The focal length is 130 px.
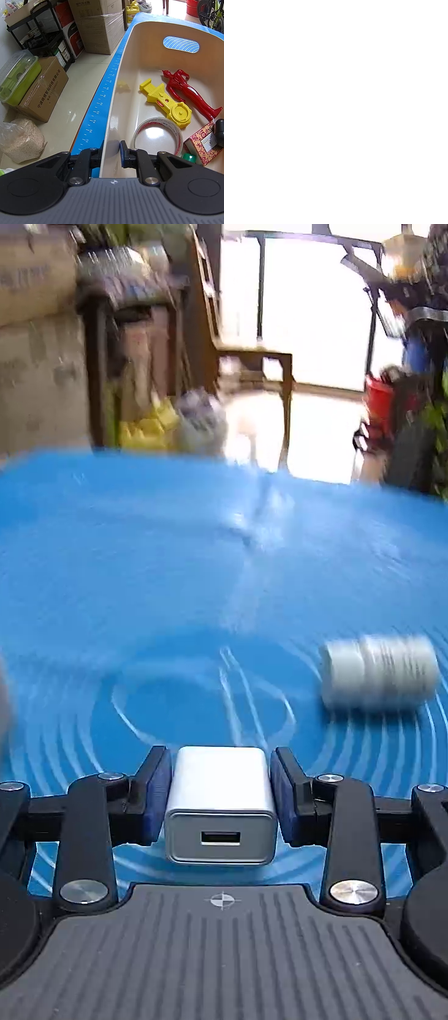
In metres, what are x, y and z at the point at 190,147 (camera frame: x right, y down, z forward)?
(0.118, 0.053, 0.163)

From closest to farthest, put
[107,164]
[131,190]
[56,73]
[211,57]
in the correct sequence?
[131,190] < [107,164] < [211,57] < [56,73]

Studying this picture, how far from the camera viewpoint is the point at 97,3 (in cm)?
57.1

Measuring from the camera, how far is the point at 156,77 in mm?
251

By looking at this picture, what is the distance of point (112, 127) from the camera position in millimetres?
111

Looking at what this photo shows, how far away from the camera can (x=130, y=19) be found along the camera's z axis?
1.074 m

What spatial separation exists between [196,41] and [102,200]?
282 millimetres

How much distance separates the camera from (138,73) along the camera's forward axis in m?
0.253

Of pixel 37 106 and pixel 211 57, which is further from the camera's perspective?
pixel 37 106

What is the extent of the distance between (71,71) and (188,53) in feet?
2.904

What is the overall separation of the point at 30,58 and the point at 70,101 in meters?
0.384

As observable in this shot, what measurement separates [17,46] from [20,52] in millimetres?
252

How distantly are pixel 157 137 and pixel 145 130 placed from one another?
2.4 centimetres

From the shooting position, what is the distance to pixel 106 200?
0.153ft

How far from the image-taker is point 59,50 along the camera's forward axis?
0.802m

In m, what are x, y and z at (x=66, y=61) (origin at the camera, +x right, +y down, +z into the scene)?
(-0.356, -0.396, 0.915)

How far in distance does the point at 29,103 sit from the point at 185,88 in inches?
27.42

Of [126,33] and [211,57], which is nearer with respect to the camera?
[211,57]

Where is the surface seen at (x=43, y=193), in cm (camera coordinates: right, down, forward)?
(-3.2, 3.8, 4.5)

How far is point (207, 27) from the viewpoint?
356mm

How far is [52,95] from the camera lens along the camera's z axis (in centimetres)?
76.0

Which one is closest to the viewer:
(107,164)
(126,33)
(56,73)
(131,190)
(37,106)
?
(131,190)

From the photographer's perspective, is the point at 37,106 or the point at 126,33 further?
the point at 37,106
